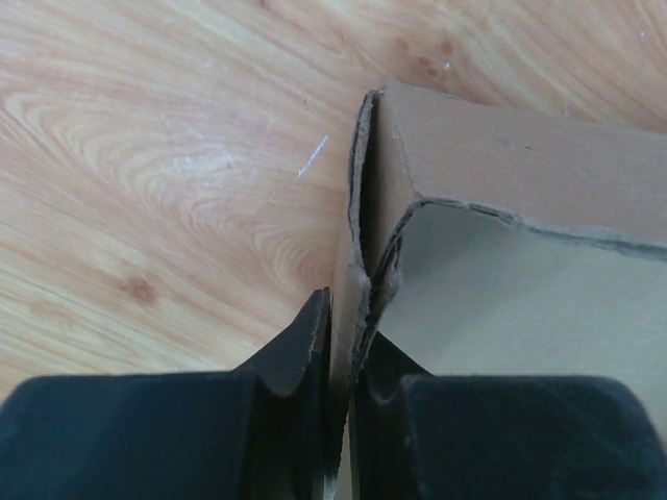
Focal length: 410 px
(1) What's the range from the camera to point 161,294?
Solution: 0.196 metres
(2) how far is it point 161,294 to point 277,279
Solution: 0.057 metres
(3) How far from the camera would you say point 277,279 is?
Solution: 0.198 metres
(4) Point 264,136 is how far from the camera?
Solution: 0.177 metres
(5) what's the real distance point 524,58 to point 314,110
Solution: 0.094 metres
